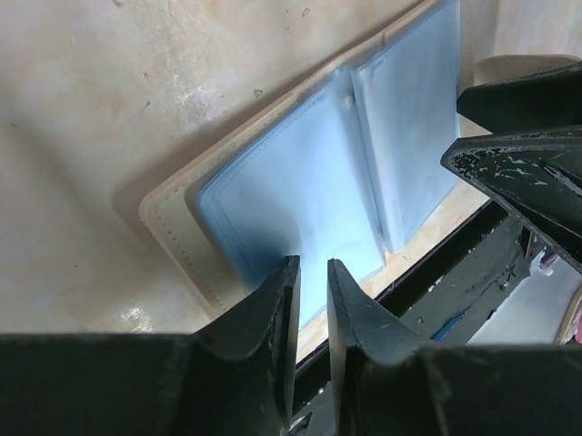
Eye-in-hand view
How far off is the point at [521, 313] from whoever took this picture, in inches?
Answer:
17.4 inches
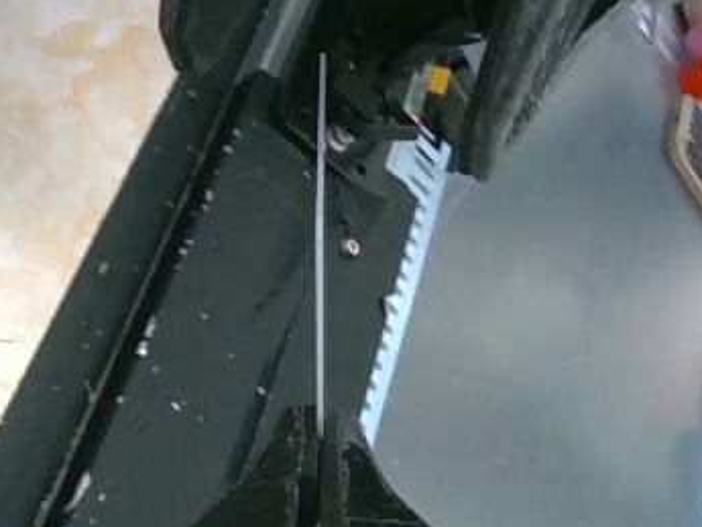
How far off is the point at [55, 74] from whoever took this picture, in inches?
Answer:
13.0 inches
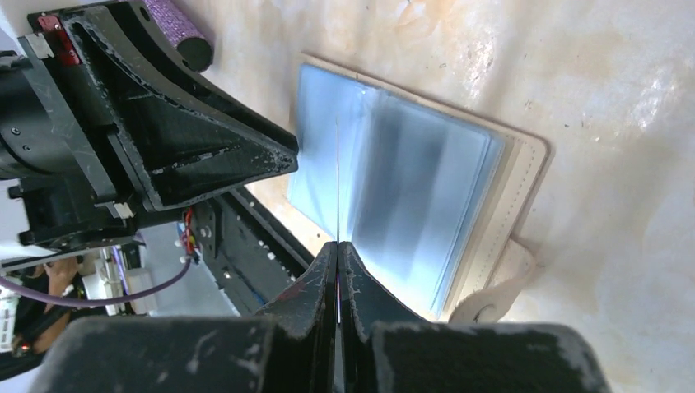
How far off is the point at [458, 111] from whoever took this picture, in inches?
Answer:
6.0 inches
